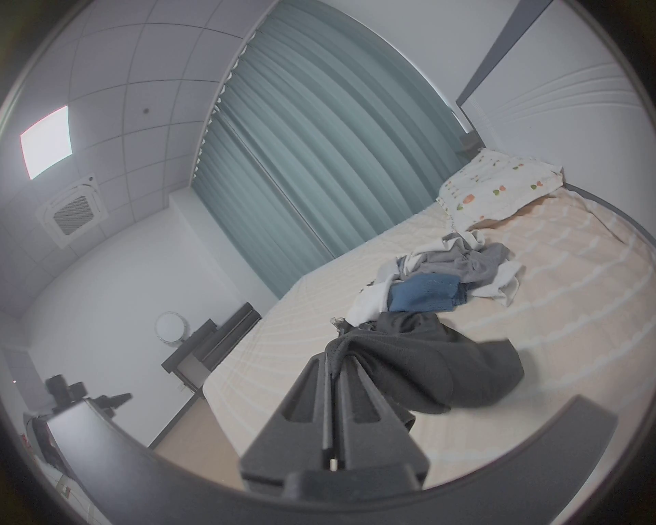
quick q: pixel 394,132 under 49 cm from the cam? (Y/N) Answer: N
Please compare pixel 322,111 and pixel 404,113 and say which is nearer to the camera. Use a full sentence. Answer: In the depth comparison of pixel 322,111 and pixel 404,113, the closer one is pixel 404,113.
Give me the depth of pixel 320,286. [cm] Use a full sentence. Answer: In camera coordinates, pixel 320,286 has a depth of 121 cm.
Please report the distance between the lens and pixel 349,192. [cm] Use a full sentence. Answer: From where the picture was taken, pixel 349,192 is about 158 cm away.
